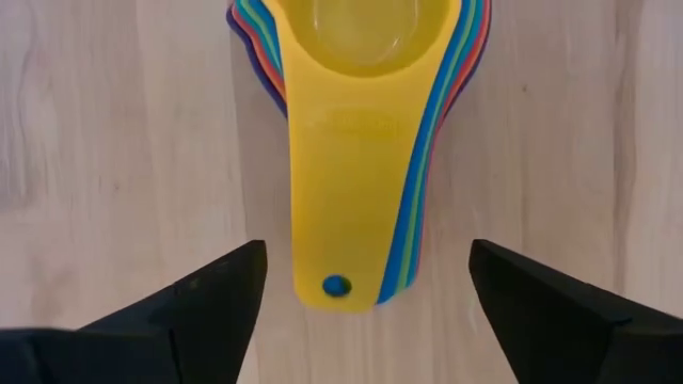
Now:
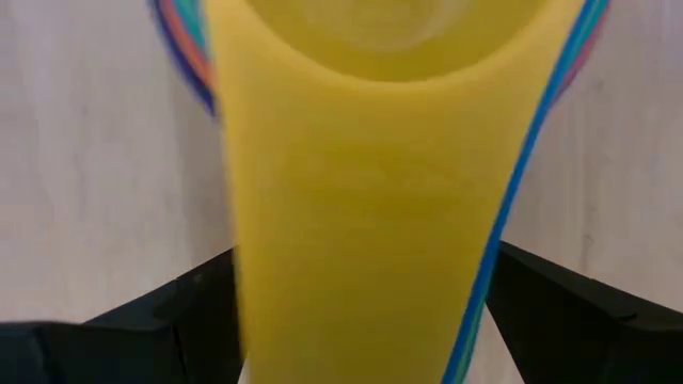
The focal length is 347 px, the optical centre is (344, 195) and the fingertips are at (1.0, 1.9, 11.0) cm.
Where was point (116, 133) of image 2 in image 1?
[198, 128]
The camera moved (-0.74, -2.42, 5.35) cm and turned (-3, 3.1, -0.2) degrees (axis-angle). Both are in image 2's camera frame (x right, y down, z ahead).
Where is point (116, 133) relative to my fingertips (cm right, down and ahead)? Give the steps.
Same point in image 1: (198, 128)
Lens distortion: small
Without the rotation = (198, 128) rotated by (3, -3.1, 0.2) degrees = (174, 106)
Shift in x = 174 − 116 = 58 px
Pixels from centre = 174 − 344 = -170 px
Depth = (focal length × move right − pixels from centre × move ahead) / shift = (347 × (-0.74) − (-170) × 5.35) / 58 = (-256.78 − (-909.5)) / 58 = 652.72 / 58 = 11.3 cm
Right of the camera = (x − centre x) × depth / focal length = (116 − 344) × 11.3 / 347 = -7.4 cm
Down from the camera = (y − centre y) × depth / focal length = (133 − 195) × 11.3 / 347 = -2.0 cm
Offset = (right, down, depth) − fingertips = (-7.4, -2.0, 11.3) − (1.0, 1.9, 11.0) = (-8.4, -3.9, 0.3) cm
Between the fingers? no
